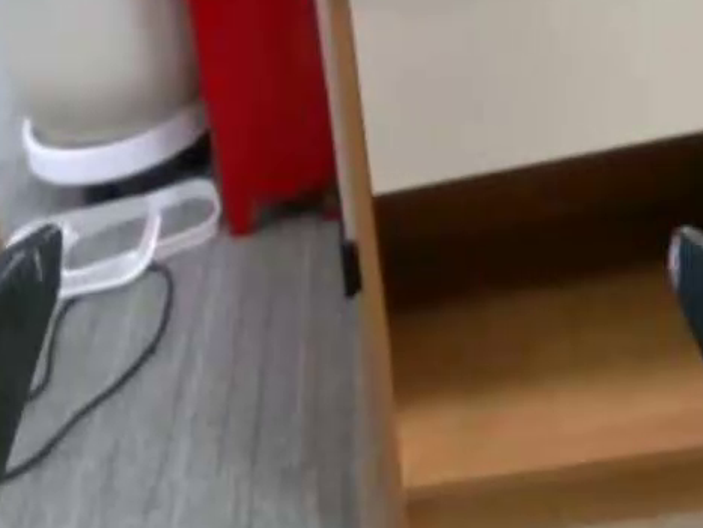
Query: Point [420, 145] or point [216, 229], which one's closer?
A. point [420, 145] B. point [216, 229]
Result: A
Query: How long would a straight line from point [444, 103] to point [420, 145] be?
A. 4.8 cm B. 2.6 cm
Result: B
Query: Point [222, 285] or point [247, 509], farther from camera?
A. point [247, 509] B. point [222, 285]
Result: B
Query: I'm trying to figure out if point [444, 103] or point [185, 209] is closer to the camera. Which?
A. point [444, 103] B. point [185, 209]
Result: A
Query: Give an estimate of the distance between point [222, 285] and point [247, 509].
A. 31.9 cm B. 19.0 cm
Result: A
